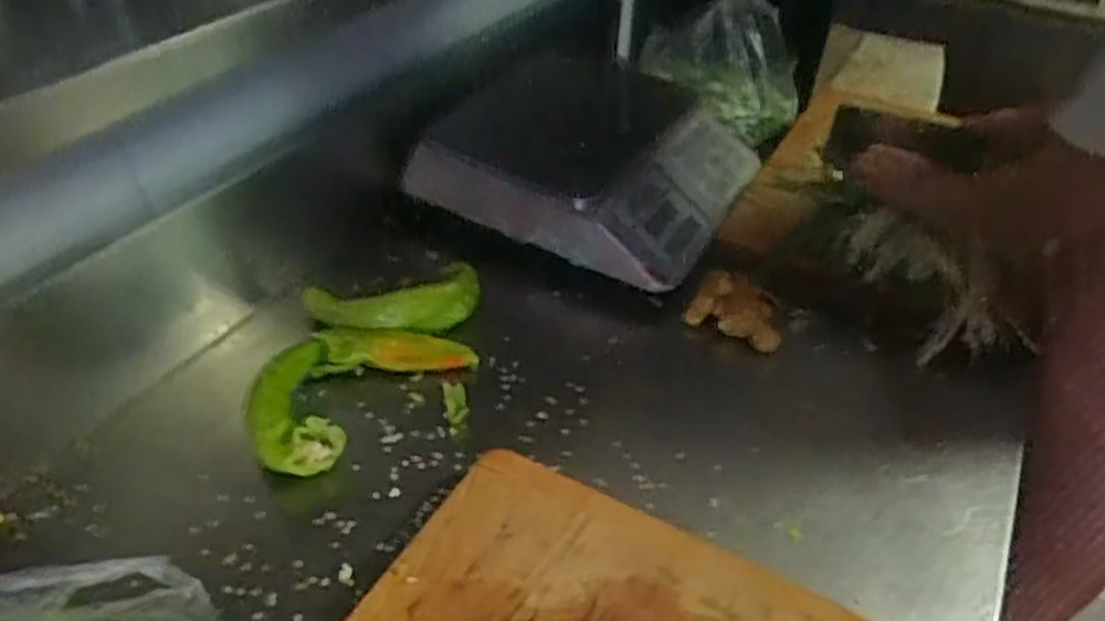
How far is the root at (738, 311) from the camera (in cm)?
83.5
